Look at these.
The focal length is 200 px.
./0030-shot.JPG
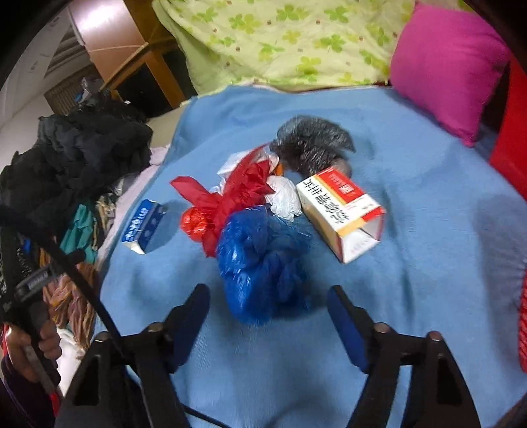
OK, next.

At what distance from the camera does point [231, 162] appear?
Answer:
12.9 in.
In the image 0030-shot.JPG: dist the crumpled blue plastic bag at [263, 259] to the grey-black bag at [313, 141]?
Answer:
It comes to 7.2 in.
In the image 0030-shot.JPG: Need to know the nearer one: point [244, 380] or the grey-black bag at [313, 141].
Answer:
Point [244, 380], it seems.
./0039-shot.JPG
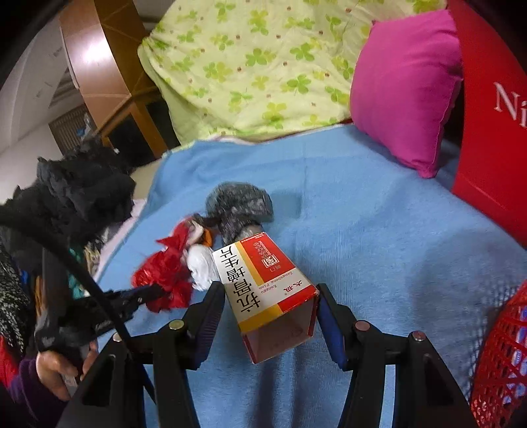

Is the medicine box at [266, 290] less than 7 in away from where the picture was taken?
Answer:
yes
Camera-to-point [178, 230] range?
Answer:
I'd estimate 11.3 in.
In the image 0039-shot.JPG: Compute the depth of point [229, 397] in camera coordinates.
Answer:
5.5 in.
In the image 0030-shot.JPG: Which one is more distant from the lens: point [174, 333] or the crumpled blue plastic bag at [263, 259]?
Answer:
Probably the crumpled blue plastic bag at [263, 259].
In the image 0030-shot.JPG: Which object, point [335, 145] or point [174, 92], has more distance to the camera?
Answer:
I think point [174, 92].
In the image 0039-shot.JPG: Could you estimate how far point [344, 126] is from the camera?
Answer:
Point [344, 126] sits about 20.9 in away.
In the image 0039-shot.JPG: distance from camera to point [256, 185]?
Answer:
That's 15.7 in.
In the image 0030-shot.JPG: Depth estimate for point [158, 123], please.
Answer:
Maybe 25.4 in.
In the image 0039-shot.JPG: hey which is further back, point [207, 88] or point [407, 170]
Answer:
Looks like point [207, 88].
